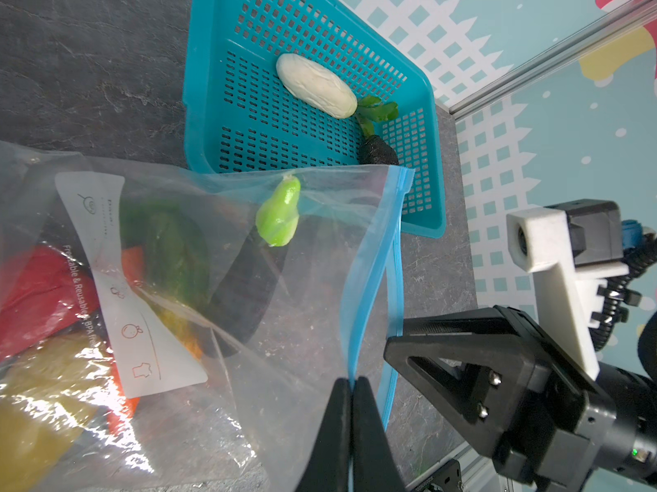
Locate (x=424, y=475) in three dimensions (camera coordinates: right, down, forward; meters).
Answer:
(0.157, 0.347, 0.444)

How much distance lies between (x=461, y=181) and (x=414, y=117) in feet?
0.985

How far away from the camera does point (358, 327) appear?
0.324ft

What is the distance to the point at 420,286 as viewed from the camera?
51.9 cm

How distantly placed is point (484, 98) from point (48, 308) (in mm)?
858

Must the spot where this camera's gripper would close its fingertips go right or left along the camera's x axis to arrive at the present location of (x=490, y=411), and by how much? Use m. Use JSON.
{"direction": "right", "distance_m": 0.088}

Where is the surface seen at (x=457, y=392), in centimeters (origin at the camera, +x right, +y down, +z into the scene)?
(8.6, 9.1, 17.9)

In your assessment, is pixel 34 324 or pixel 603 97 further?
pixel 603 97

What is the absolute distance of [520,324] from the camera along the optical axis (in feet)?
0.579

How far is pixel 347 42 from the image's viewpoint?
372 millimetres

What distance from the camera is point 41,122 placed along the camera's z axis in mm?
248

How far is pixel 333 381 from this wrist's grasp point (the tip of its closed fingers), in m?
0.242

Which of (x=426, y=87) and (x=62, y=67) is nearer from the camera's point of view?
(x=62, y=67)

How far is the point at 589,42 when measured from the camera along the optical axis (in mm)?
510

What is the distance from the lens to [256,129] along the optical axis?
36.0 centimetres

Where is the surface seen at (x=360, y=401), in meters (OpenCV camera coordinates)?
(0.010, 0.042, 0.081)

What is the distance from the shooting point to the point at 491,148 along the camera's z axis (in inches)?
26.58

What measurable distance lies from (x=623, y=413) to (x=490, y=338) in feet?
0.245

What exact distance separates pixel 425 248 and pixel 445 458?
350 mm

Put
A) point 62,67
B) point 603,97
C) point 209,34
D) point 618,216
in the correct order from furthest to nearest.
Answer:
point 603,97, point 62,67, point 209,34, point 618,216

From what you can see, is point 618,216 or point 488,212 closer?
point 618,216

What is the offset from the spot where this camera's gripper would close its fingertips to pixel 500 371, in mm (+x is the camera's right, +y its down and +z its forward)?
(91, 18, 55)

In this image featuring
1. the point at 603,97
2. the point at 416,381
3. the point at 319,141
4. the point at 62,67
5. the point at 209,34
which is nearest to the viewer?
the point at 416,381

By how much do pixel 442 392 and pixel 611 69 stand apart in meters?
0.718

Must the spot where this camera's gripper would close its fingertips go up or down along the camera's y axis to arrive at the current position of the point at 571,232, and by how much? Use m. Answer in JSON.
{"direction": "up", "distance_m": 0.055}

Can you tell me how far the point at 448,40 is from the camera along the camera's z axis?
1.795 feet

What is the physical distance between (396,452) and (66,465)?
1.266 ft
